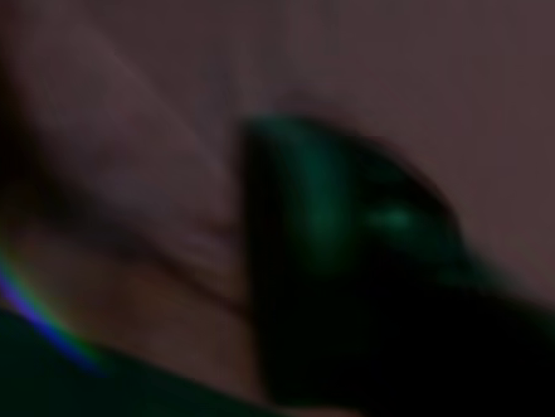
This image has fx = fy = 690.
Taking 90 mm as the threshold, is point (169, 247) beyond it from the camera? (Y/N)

Y

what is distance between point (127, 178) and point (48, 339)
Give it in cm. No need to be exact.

4 cm

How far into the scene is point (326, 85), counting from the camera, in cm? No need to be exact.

22 cm

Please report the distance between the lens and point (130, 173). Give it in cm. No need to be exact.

17 cm

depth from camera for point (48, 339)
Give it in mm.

160 mm

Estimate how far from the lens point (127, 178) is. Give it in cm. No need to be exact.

17 cm

